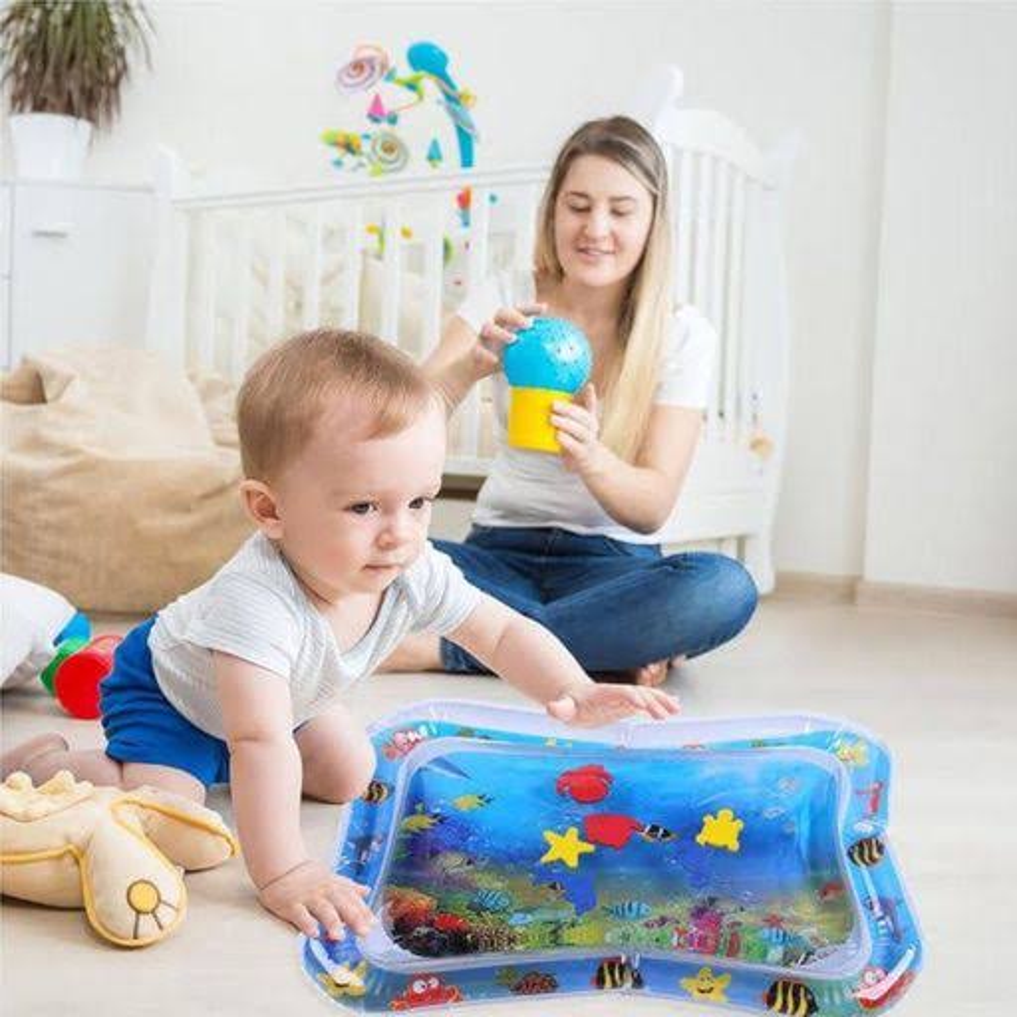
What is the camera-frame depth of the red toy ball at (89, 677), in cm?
137.3
